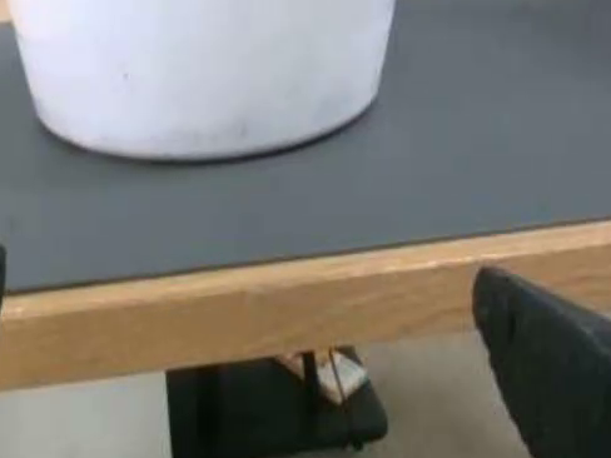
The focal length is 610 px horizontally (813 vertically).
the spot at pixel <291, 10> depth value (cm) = 26.5
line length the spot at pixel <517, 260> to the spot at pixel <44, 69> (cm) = 20.6
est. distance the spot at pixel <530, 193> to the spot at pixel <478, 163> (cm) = 2.9
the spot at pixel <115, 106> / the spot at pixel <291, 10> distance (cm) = 8.1
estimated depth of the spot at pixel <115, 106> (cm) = 26.0
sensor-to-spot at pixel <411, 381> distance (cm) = 147.6
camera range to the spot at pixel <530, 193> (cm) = 27.1
